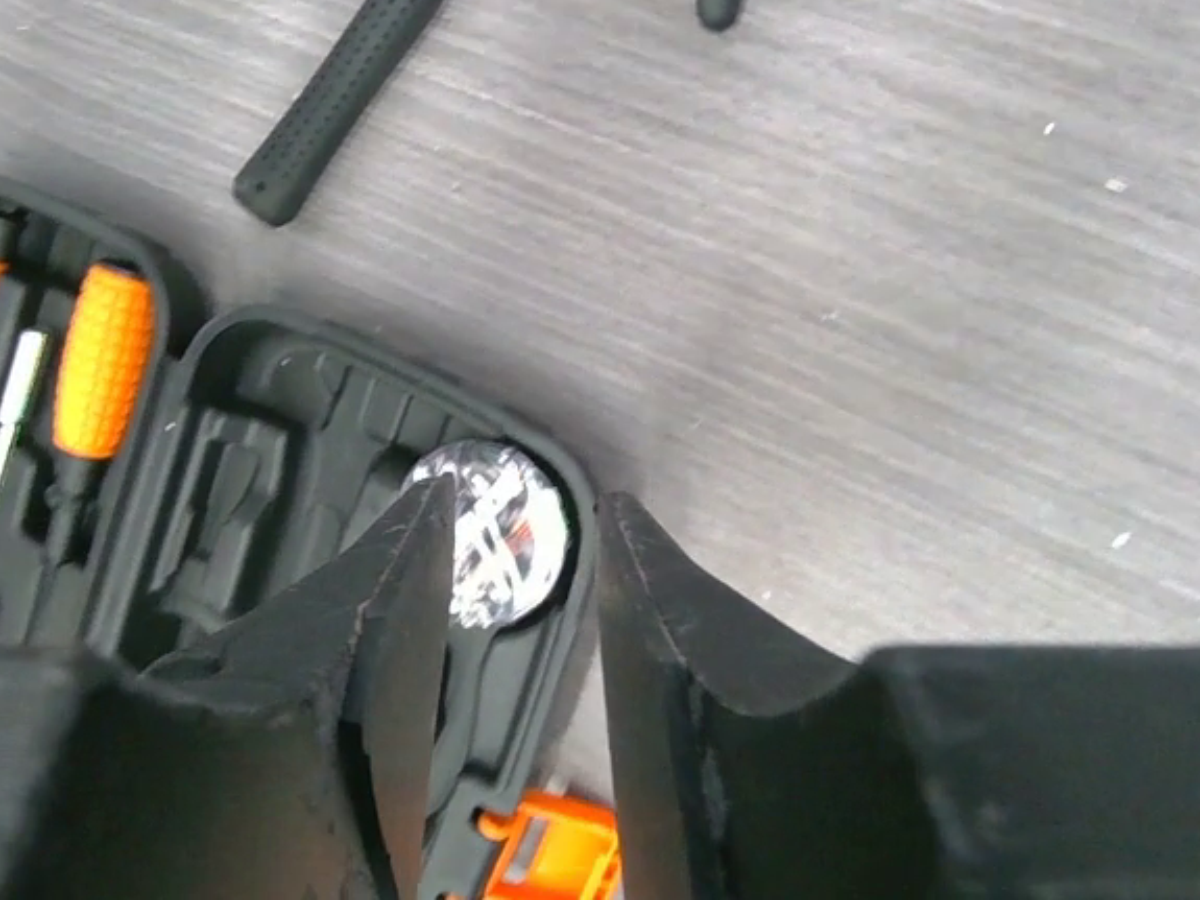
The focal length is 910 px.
Q: Stitching this image onto the left end of a panorama, would the fat orange handle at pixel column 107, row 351 sit nearer the stitch line than the far edge?
A: No.
Q: If a spotlight crossed the photo starting at the left edge, would it light the fat orange handle before or after lighting the centre?
A: Before.
